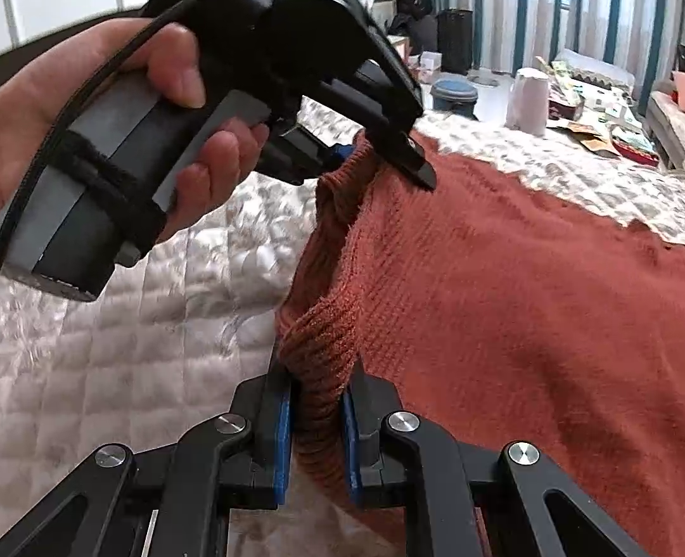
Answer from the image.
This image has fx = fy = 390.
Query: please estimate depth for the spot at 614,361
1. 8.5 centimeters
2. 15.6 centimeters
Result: 2. 15.6 centimeters
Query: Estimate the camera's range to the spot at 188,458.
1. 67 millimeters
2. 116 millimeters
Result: 1. 67 millimeters
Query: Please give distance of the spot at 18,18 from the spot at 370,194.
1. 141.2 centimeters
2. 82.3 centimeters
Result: 1. 141.2 centimeters
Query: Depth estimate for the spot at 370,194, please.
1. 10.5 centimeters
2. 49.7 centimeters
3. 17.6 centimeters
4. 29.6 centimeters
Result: 3. 17.6 centimeters
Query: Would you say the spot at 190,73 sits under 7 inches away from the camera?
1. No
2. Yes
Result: 2. Yes
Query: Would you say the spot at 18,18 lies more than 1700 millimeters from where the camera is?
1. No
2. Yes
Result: 1. No
